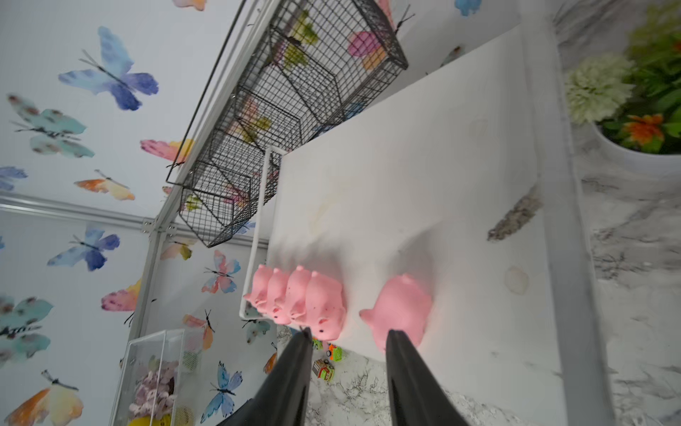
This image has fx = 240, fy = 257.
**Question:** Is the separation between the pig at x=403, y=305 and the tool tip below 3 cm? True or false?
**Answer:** false

